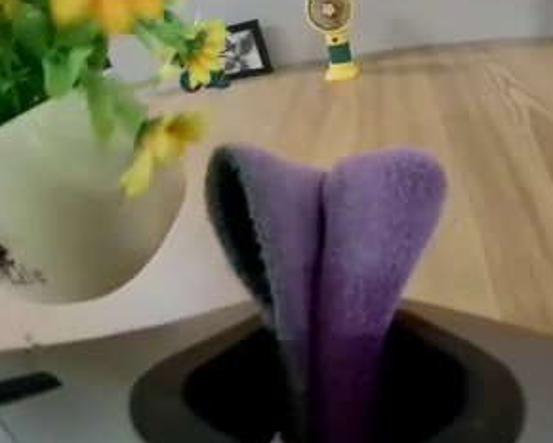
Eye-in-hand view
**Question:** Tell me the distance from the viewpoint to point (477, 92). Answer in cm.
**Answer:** 27.9 cm.

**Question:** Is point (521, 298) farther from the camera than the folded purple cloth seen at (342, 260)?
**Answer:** Yes.

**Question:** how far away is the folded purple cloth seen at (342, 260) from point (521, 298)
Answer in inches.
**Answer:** 5.6 in.

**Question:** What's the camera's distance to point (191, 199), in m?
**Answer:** 0.311 m.

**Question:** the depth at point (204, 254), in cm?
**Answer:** 25.2 cm.

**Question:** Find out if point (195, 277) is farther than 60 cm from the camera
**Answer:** No.

